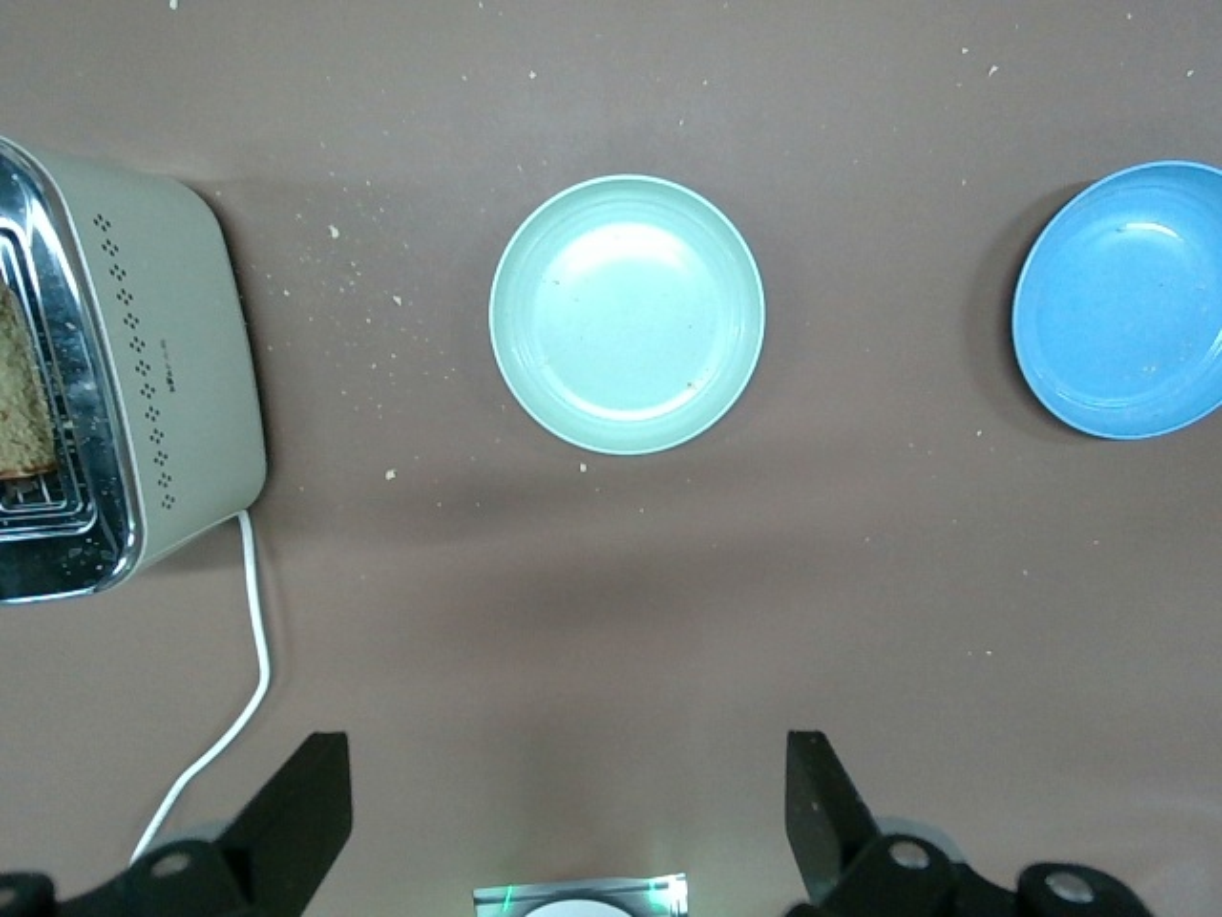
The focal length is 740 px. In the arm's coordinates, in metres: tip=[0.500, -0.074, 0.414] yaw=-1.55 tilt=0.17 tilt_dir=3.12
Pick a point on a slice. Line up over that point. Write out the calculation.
Slice: at (27, 438)
Going straight down, the gripper lands at: (607, 407)
Gap right in the picture ≈ -0.304 m
Gap up in the picture ≈ 0.022 m (as if seen from straight overhead; perspective puts the point's pixel below the landing spot)
Picture right, in the arm's axes = (cos(yaw), sin(yaw)) = (cos(-1.55), sin(-1.55)) = (0.021, -1.000)
Picture up, in the arm's axes = (-sin(yaw), cos(yaw)) = (1.000, 0.021)
Move = gap right · picture right + gap up · picture up = -0.304 · (0.021, -1.000) + 0.022 · (1.000, 0.021) = (0.016, 0.304) m
Target = tip + move = (0.500, -0.074) + (0.016, 0.304) = (0.516, 0.230) m
Distance to move = √(0.016² + 0.304²) = 0.304 m
Lined up before moving (within 0.02 m)? 0.304 ≥ 0.02, so no
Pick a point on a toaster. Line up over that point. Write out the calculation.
Toaster: at (117, 268)
Going straight down, the gripper lands at: (607, 407)
Gap right in the picture ≈ -0.262 m
Gap up in the picture ≈ 0.108 m
Picture right, in the arm's axes = (cos(yaw), sin(yaw)) = (cos(-1.55), sin(-1.55)) = (0.021, -1.000)
Picture up, in the arm's axes = (-sin(yaw), cos(yaw)) = (1.000, 0.021)
Move = gap right · picture right + gap up · picture up = -0.262 · (0.021, -1.000) + 0.108 · (1.000, 0.021) = (0.102, 0.264) m
Target = tip + move = (0.500, -0.074) + (0.102, 0.264) = (0.602, 0.190) m
Distance to move = √(0.102² + 0.264²) = 0.283 m
Lined up before moving (within 0.02 m)? 0.283 ≥ 0.02, so no
